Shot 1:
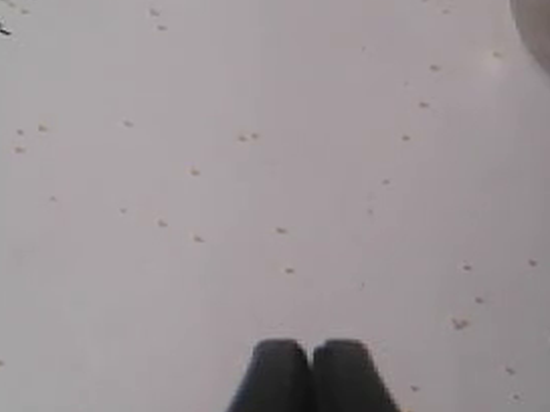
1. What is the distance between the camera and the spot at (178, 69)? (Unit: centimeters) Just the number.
30.0
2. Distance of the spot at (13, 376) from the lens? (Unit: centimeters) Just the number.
26.7
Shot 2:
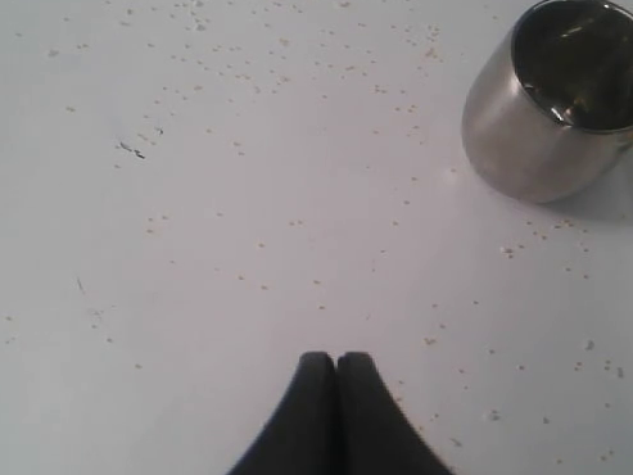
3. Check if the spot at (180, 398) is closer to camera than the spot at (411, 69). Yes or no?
yes
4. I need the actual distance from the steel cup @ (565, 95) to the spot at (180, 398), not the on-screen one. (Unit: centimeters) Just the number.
22.1
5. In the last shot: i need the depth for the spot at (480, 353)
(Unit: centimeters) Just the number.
28.0
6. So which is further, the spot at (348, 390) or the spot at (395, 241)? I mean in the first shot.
spot at (395, 241)
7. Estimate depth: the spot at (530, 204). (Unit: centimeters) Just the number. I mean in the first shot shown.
29.4
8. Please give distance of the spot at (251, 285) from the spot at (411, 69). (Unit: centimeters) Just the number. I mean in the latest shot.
14.5
